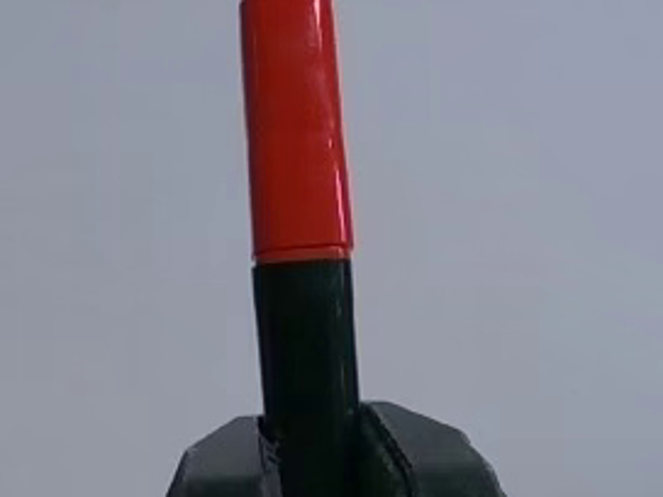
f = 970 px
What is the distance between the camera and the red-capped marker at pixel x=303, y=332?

9.7 cm

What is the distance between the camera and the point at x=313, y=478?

9.3 cm

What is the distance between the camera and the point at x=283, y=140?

10.2 cm

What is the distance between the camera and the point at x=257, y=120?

10.4 cm

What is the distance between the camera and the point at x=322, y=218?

10.0 cm

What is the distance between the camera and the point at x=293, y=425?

9.5 cm

